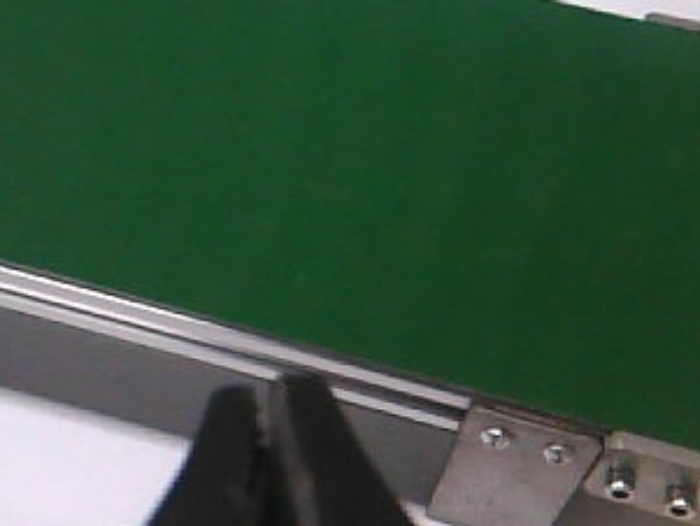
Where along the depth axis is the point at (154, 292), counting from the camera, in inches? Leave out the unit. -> 11.6
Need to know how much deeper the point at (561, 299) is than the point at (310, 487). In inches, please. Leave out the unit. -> 8.6
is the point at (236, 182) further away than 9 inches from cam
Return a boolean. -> True
